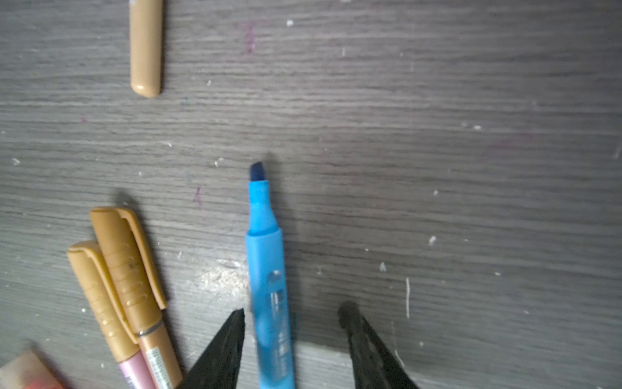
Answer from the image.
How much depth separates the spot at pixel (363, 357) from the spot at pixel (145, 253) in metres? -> 0.028 m.
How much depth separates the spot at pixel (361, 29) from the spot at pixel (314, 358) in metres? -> 0.022 m.
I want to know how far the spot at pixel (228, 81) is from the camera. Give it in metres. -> 0.091 m.
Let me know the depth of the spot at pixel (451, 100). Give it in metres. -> 0.078 m.
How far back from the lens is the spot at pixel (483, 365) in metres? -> 0.089 m.
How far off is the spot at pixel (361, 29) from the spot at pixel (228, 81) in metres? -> 0.055 m.
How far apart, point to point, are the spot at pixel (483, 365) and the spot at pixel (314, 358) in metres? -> 0.070 m.
